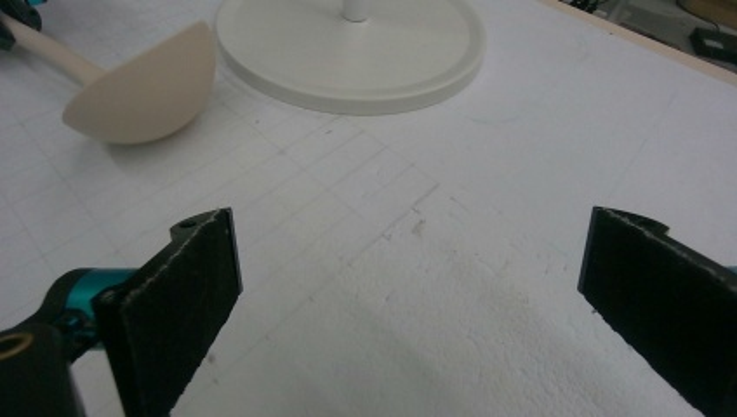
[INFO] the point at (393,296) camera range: 16.6 cm
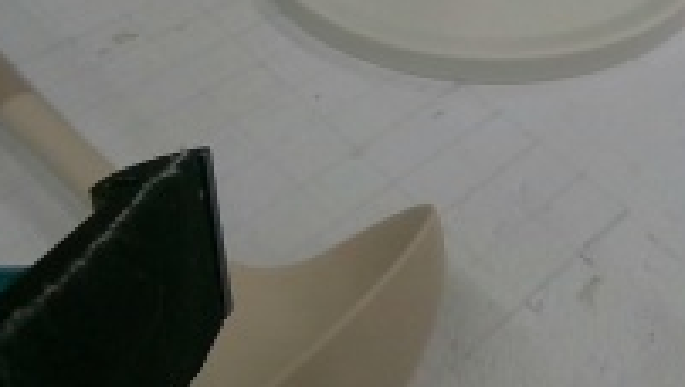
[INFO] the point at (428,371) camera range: 19.7 cm
